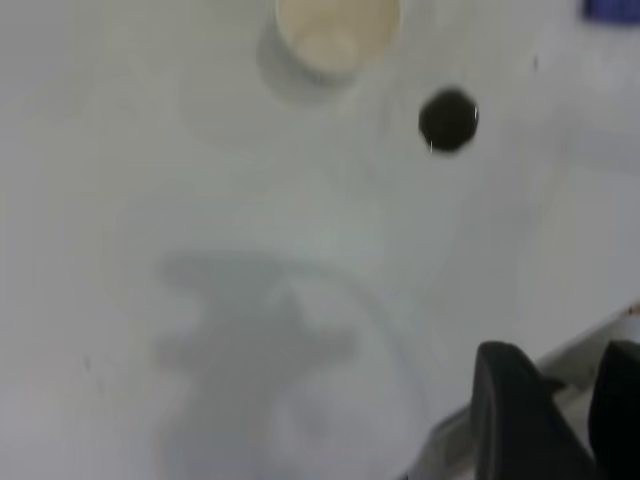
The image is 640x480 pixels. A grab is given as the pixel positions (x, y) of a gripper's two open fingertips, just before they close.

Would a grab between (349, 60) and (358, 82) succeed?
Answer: Yes

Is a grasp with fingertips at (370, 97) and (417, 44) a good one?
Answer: No

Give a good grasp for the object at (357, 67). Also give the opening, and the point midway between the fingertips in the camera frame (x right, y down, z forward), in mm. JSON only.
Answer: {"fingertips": [[322, 85], [382, 60]], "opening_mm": 57, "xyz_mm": [22, -151, 532]}

